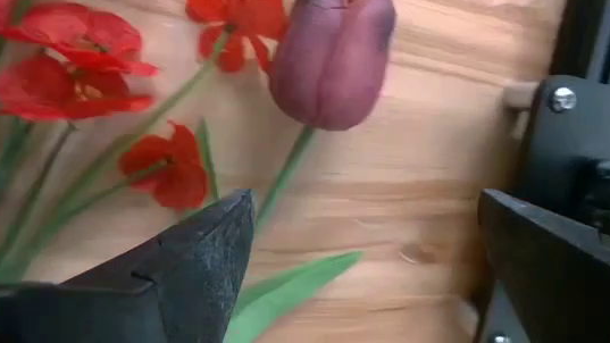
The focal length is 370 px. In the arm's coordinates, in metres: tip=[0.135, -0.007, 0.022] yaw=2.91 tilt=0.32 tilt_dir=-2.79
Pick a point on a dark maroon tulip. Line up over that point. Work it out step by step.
Dark maroon tulip: at (332, 55)
Where the gripper would land: (335, 166)
Error right in the picture ~ -0.009 m
Error up in the picture ~ 0.043 m
Picture right, in the arm's axes = (cos(yaw), sin(yaw)) = (cos(2.91), sin(2.91)) = (-0.973, 0.230)
Picture up, in the arm's axes = (-sin(yaw), cos(yaw)) = (-0.230, -0.973)
Move = error right * picture right + error up * picture up = -0.009 * (-0.973, 0.230) + 0.043 * (-0.230, -0.973) = (-0.001, -0.044) m
New position = tip + move = (0.135, -0.007) + (-0.001, -0.044) = (0.134, -0.051) m
Length of the move = sqrt((-0.001)**2 + (-0.044)**2) = 0.044 m
Lined up before the move (within 0.02 m)? 0.044 >= 0.02, so no
